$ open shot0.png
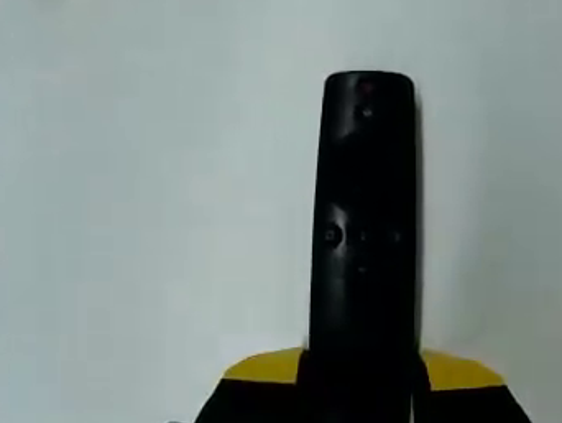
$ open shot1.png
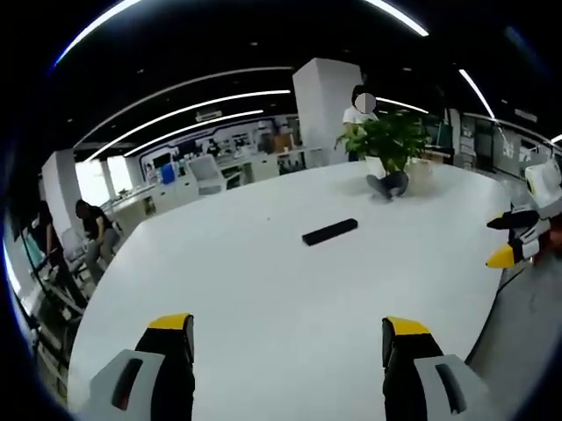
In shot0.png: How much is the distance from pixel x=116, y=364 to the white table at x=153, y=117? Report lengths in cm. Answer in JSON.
{"result_cm": 13.3}

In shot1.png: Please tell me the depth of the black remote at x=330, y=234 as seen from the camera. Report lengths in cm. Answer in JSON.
{"result_cm": 44.1}

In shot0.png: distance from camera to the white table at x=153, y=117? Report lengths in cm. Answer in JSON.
{"result_cm": 17.7}

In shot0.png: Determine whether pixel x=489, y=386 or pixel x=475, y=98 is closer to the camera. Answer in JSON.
{"result": "pixel x=489, y=386"}

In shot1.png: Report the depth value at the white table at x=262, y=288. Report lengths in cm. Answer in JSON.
{"result_cm": 32.0}

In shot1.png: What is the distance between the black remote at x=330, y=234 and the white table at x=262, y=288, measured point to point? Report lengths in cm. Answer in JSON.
{"result_cm": 21.1}

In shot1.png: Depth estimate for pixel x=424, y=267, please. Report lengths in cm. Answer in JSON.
{"result_cm": 28.3}

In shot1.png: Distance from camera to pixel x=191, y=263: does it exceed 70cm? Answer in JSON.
{"result": false}

